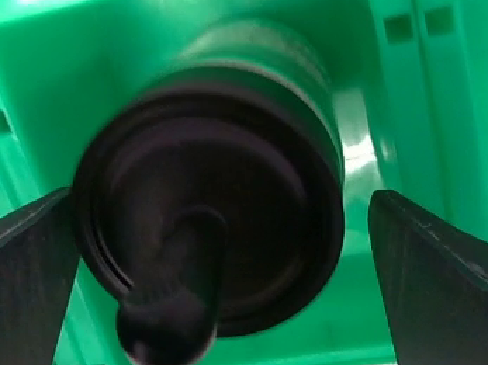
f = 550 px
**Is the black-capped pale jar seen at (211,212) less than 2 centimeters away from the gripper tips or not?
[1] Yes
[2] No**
[2] No

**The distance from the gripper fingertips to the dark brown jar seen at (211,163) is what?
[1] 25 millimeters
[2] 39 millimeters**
[2] 39 millimeters

